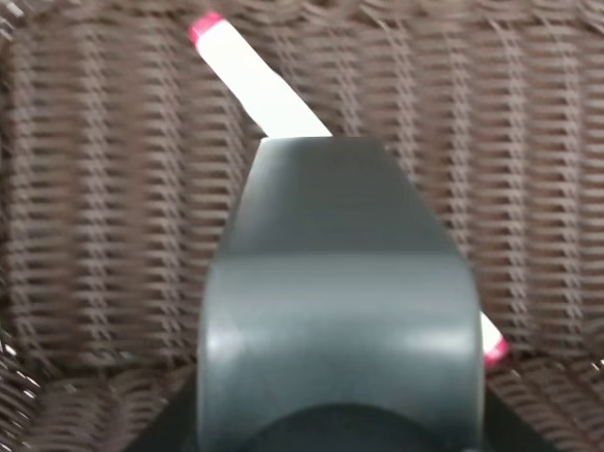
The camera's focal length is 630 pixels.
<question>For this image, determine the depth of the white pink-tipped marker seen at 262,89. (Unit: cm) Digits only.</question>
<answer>21.1</answer>
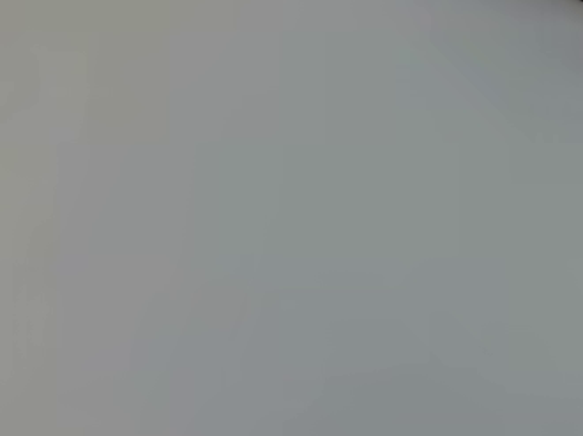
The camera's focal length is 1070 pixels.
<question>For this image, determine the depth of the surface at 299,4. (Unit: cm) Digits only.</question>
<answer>51.1</answer>
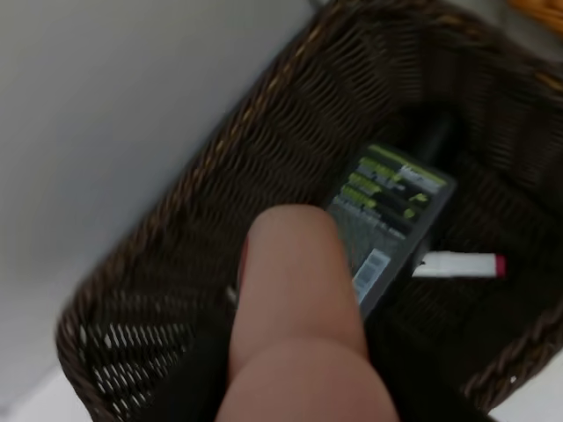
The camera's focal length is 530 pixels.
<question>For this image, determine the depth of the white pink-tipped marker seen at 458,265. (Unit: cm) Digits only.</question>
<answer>31.6</answer>
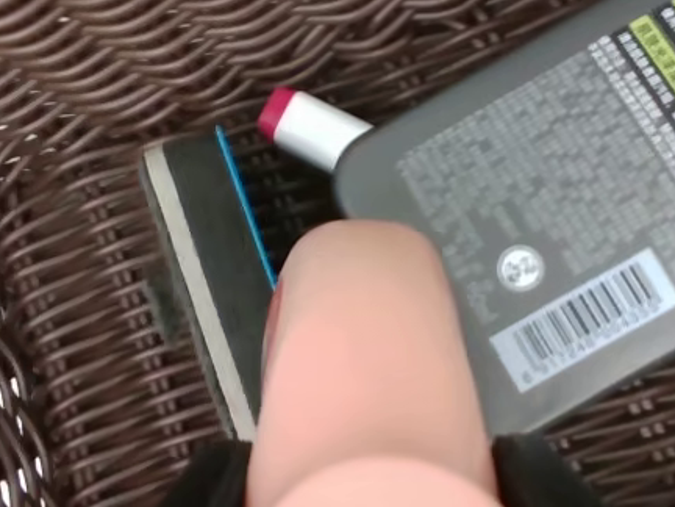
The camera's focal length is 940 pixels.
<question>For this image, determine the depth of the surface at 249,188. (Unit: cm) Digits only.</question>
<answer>23.4</answer>
